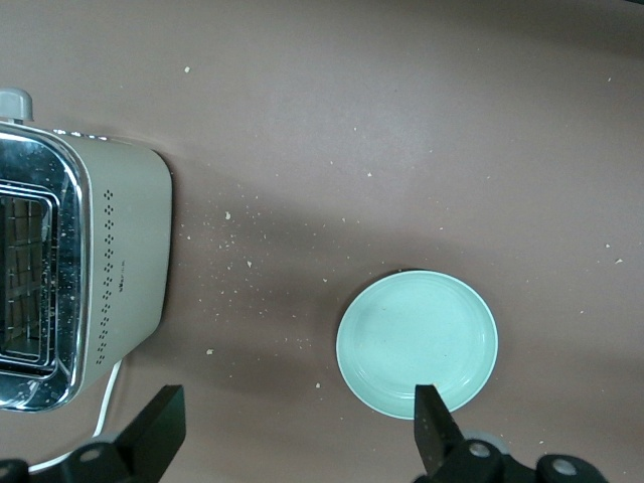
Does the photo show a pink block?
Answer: No.
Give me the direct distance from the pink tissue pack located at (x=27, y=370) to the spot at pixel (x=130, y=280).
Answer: I don't see any pink tissue pack in this image.
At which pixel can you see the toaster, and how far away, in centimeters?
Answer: (x=121, y=272), 37.5 centimeters
